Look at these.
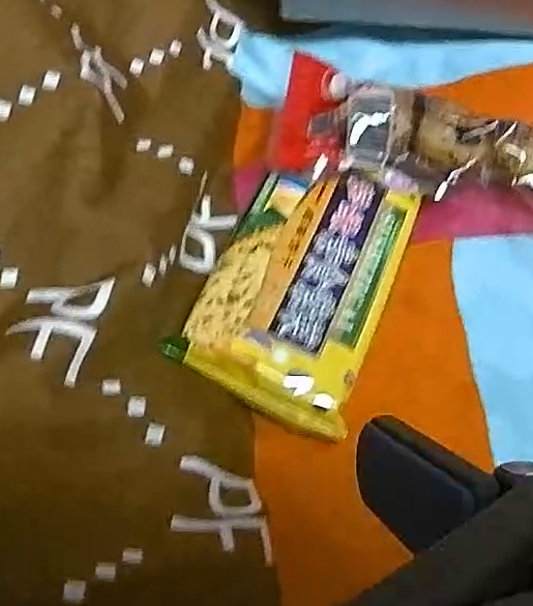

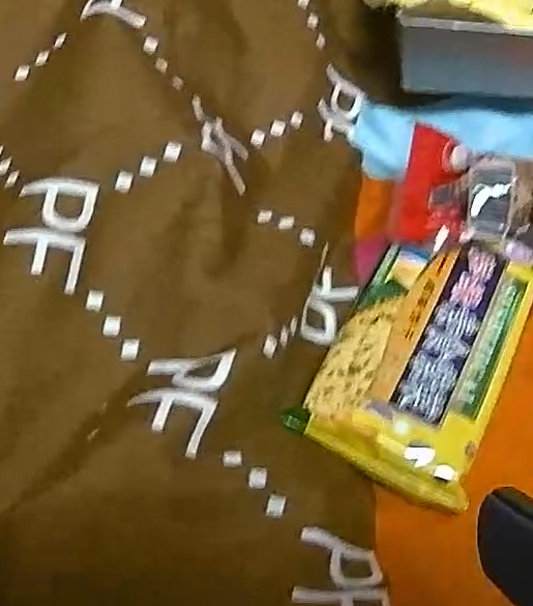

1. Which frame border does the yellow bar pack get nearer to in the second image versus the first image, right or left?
right
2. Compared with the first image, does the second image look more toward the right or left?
left
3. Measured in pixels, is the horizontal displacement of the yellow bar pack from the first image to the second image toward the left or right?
right
